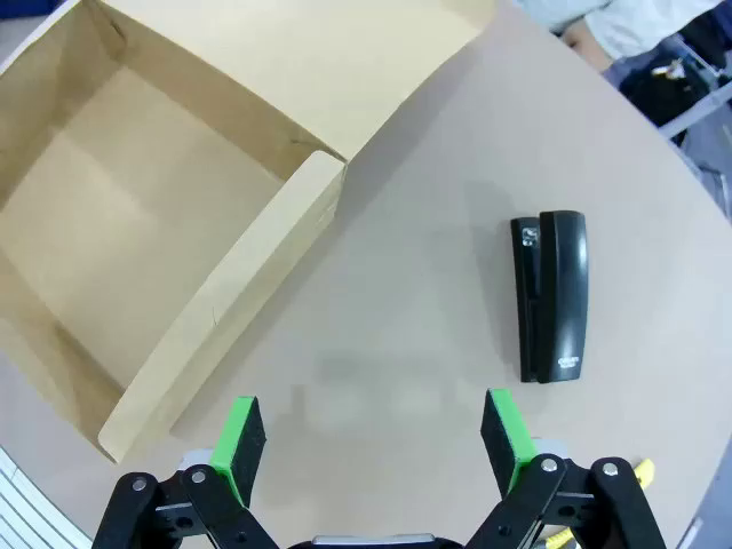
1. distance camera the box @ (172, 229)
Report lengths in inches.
Approximately 10.1 inches
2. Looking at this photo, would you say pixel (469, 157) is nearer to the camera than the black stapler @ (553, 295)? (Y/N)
N
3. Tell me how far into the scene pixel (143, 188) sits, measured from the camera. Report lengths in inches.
Approximately 10.1 inches
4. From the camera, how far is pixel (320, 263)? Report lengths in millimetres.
Approximately 266 millimetres
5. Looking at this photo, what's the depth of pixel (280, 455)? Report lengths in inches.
Approximately 9.6 inches
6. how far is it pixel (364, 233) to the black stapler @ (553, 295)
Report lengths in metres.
Approximately 0.130 metres
